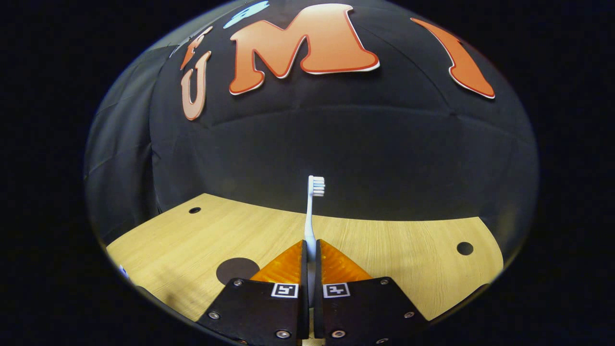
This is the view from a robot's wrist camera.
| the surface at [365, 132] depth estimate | 26 cm. |
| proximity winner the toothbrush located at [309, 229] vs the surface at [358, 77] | The toothbrush located at [309, 229]. |
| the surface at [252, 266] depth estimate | 23 cm. |
